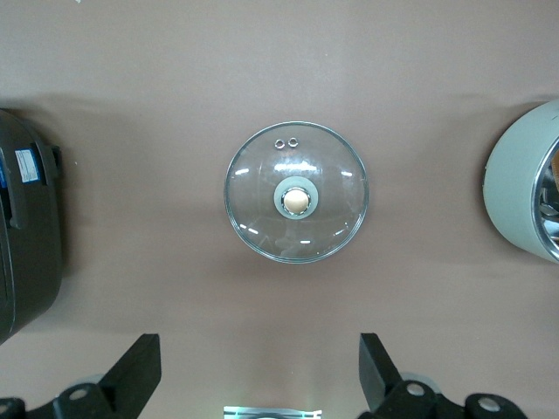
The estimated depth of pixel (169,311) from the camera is 62.0 centimeters.
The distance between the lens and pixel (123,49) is 51.9 centimeters.
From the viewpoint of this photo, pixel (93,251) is 59.7 centimeters away.
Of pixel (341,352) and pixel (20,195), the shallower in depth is pixel (20,195).
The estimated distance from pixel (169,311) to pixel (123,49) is 44.7 centimeters.
